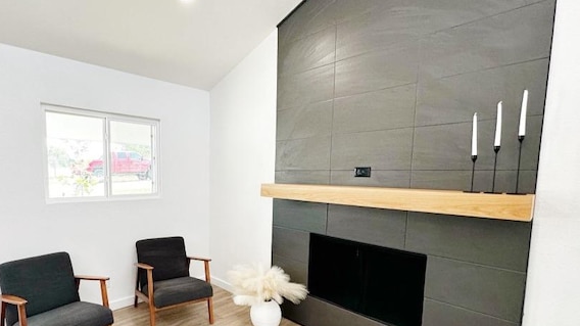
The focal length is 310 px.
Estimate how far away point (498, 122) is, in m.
1.797
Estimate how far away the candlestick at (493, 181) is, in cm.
190.8
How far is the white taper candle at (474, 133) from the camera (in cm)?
188.7
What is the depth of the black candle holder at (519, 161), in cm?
181.7
